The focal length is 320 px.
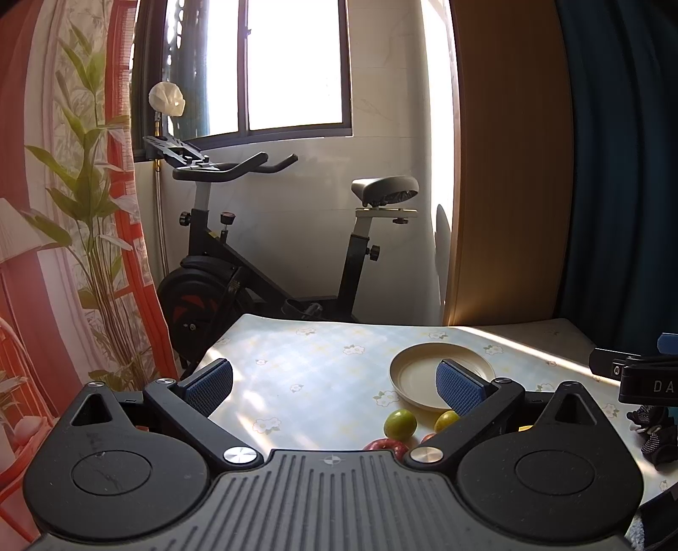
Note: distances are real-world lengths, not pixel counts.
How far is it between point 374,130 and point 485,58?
0.669 m

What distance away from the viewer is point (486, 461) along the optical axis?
0.178ft

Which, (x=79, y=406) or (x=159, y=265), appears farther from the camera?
(x=159, y=265)

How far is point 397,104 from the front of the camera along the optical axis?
1.070 meters

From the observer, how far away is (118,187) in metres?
0.646

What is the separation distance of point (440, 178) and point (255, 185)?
0.812 meters

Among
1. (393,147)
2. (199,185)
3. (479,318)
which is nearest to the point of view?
(479,318)

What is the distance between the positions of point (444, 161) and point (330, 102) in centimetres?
78.1

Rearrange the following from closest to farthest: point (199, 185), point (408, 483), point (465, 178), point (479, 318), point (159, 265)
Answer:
1. point (408, 483)
2. point (465, 178)
3. point (479, 318)
4. point (199, 185)
5. point (159, 265)

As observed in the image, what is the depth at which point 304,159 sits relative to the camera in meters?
1.207

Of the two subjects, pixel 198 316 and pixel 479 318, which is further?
pixel 198 316

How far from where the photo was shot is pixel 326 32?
3.628 ft

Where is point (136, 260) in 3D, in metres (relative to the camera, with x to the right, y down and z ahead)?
(-0.580, -0.076, 0.771)

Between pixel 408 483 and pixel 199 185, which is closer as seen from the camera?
pixel 408 483

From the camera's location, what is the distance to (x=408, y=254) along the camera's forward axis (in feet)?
4.278

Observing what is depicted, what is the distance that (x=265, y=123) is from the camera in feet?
4.343

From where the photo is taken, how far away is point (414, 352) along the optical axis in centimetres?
58.7

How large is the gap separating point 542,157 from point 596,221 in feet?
0.686

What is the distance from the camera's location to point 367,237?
3.339 ft

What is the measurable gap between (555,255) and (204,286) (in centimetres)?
115.6

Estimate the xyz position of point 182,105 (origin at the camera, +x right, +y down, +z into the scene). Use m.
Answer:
(-0.772, -0.899, 1.230)

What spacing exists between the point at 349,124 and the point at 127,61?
0.936 meters

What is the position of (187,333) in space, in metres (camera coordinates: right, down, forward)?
(-0.640, 0.201, 1.224)
